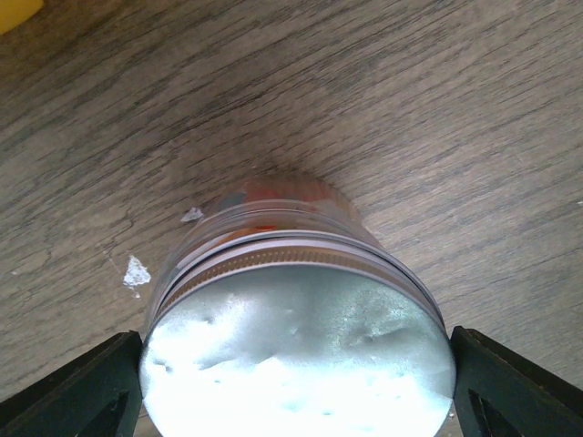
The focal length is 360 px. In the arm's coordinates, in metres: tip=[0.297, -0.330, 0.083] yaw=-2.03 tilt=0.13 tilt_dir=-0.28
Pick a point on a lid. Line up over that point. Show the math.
Lid: pixel (288, 350)
Going straight down, the gripper lands at: (297, 351)
Error right in the picture ~ -0.002 m
Error up in the picture ~ 0.006 m
Picture right, in the arm's axes = (cos(yaw), sin(yaw)) = (cos(-2.03), sin(-2.03)) = (-0.443, -0.896)
Picture up, in the arm's axes = (-sin(yaw), cos(yaw)) = (0.896, -0.443)
Move = error right * picture right + error up * picture up = -0.002 * (-0.443, -0.896) + 0.006 * (0.896, -0.443) = (0.006, -0.001) m
Target = tip + move = (0.297, -0.330) + (0.006, -0.001) = (0.303, -0.331) m
Length of the move = sqrt(0.006**2 + (-0.001)**2) = 0.006 m
Lined up already (within 0.02 m)? 0.006 < 0.02, so yes
